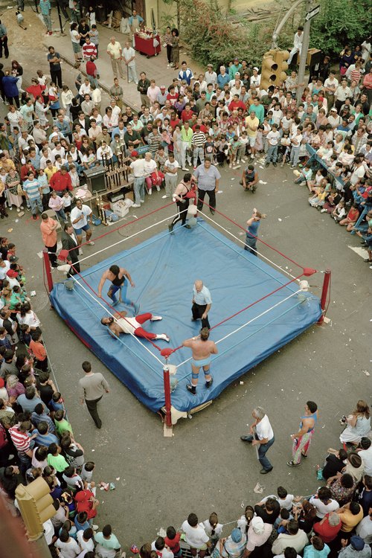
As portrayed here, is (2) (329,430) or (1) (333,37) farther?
(1) (333,37)

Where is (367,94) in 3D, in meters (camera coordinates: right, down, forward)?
(5.54, -5.63, 17.66)

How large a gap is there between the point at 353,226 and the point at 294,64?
9.09m

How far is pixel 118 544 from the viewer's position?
24.1 ft

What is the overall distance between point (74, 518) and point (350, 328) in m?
6.39

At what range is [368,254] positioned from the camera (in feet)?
43.0

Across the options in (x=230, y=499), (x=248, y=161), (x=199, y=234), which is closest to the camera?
(x=230, y=499)

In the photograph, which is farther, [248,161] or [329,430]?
[248,161]

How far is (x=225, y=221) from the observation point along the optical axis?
14195 millimetres

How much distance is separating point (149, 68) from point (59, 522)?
16.7 m

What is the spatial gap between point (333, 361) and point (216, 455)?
3.02 metres

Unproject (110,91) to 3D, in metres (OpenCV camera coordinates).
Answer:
(-2.39, -5.95, 18.38)

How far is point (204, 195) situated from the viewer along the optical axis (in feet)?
45.6

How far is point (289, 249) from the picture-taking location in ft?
43.9

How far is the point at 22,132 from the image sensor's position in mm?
14922

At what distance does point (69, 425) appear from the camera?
862 cm

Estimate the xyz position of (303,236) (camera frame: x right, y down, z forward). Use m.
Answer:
(2.78, -1.00, 13.76)

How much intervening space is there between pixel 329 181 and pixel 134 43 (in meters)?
10.6

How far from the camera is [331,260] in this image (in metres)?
13.1

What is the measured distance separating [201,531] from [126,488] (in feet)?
6.25

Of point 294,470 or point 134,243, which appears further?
point 134,243

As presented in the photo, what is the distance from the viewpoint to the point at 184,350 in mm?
10492

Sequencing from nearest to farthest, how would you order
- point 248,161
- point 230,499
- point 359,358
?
point 230,499
point 359,358
point 248,161
